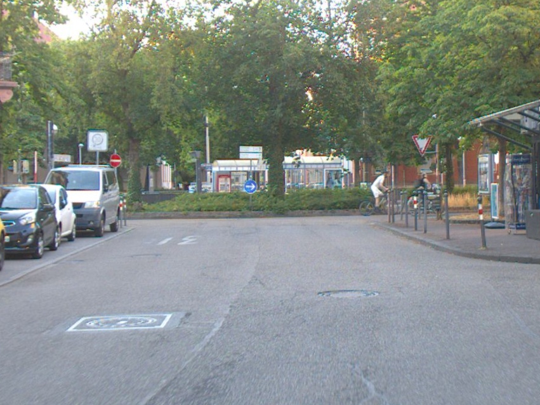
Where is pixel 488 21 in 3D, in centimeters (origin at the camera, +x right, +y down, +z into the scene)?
(605, -476, 2803)

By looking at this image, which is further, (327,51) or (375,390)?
(327,51)

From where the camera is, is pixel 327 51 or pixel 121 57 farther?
pixel 121 57

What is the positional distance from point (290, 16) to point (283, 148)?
21.8 feet

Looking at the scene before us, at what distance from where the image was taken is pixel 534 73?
2907cm

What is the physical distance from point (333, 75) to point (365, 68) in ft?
10.3

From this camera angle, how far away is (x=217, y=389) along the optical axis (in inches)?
297

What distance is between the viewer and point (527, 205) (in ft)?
78.0

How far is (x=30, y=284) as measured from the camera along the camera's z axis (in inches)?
673

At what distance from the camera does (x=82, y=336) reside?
10356 millimetres

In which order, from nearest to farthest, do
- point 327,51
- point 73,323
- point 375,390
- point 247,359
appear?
point 375,390 → point 247,359 → point 73,323 → point 327,51

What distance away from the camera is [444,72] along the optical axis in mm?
32056

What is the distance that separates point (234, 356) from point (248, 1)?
40.7 m

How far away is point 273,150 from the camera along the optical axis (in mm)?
48343

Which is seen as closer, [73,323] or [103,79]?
[73,323]

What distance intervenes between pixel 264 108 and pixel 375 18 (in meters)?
6.52

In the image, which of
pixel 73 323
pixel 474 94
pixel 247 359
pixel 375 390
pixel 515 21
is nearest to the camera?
pixel 375 390

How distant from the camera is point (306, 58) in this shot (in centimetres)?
4364

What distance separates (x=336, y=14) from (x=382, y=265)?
3178 centimetres

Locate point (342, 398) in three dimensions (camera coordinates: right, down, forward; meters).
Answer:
(0.51, 1.31, 7.22)

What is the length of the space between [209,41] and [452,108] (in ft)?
70.2

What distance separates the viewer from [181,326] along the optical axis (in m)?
10.9

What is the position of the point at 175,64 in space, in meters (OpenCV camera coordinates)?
(-4.67, -6.51, 50.75)
